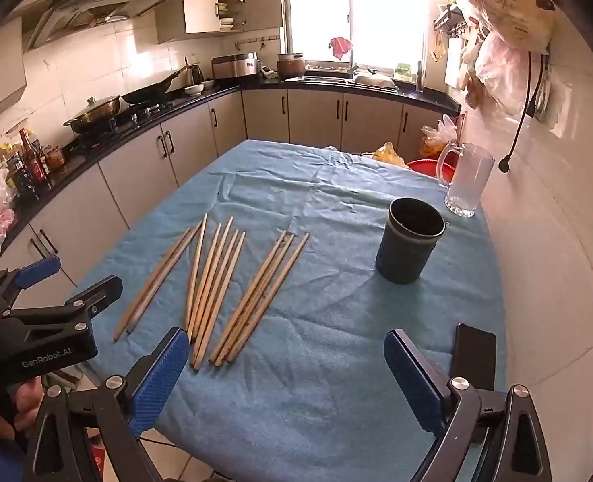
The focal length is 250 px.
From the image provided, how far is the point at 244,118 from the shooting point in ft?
5.458

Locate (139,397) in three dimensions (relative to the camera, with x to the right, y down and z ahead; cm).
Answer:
(-5.4, 5.2, 5.9)

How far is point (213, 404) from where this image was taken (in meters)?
0.212

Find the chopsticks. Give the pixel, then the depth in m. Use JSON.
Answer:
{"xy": [219, 288], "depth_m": 0.331}

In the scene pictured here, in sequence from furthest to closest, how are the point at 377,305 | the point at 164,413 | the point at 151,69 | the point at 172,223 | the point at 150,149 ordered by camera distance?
1. the point at 151,69
2. the point at 150,149
3. the point at 172,223
4. the point at 377,305
5. the point at 164,413

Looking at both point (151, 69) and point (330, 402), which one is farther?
point (151, 69)

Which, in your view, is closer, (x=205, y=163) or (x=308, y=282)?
(x=308, y=282)

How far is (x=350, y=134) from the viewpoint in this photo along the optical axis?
1476mm

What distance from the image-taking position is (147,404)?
6.3 cm

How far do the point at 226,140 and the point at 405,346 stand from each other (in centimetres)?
172.9

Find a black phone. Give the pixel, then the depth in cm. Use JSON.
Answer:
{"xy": [472, 356], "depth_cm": 23.8}

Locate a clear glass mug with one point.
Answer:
[466,179]

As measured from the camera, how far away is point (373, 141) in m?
1.444

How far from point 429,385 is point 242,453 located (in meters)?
0.218

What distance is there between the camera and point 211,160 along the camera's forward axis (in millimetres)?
1493

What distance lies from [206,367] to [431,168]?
1044 millimetres

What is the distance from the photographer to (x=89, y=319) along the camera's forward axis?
0.330ft

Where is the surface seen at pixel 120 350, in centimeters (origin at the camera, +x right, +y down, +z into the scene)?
(-23.6, 14.3, 24.5)

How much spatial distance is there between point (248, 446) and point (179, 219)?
408 mm

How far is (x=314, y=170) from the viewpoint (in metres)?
0.573
